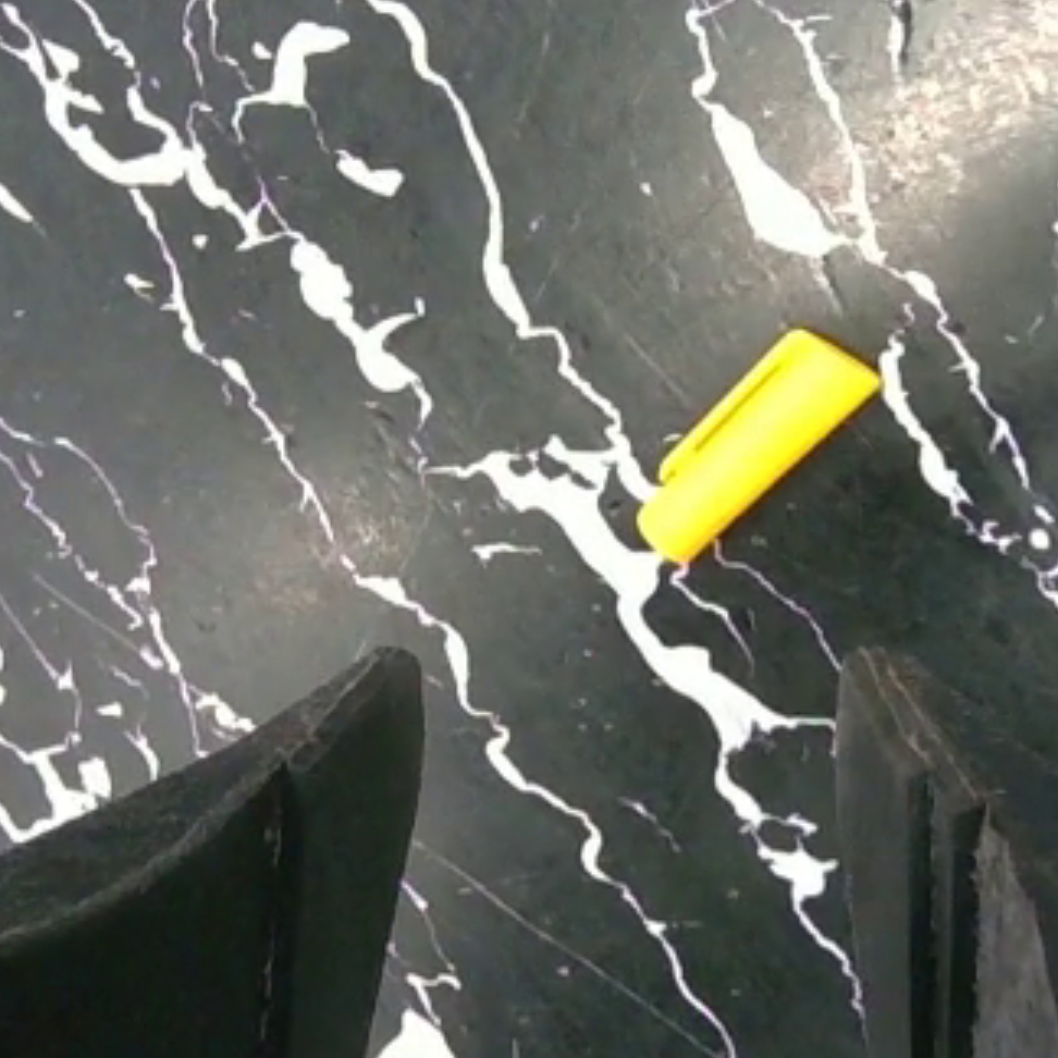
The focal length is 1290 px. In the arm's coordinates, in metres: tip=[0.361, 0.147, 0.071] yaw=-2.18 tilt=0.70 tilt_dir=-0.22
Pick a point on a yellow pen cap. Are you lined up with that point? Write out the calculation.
Yellow pen cap: pixel (801, 393)
Where the gripper would land if lowered straight down: (744, 552)
Offset right in the image ≈ 0.010 m
Offset up in the image ≈ 0.028 m
Image right, in the arm's axes = (cos(yaw), sin(yaw)) = (cos(-2.18), sin(-2.18)) = (-0.572, -0.820)
Image up, in the arm's axes = (-sin(yaw), cos(yaw)) = (0.820, -0.572)
Move = offset right * image right + offset up * image up = 0.010 * (-0.572, -0.820) + 0.028 * (0.820, -0.572) = (0.017, -0.024) m
New position = tip + move = (0.361, 0.147) + (0.017, -0.024) = (0.378, 0.123) m
Length of the move = sqrt(0.017^2 + (-0.024)^2) = 0.029 m
Lined up (within 0.02 m)? 0.029 >= 0.02, so no
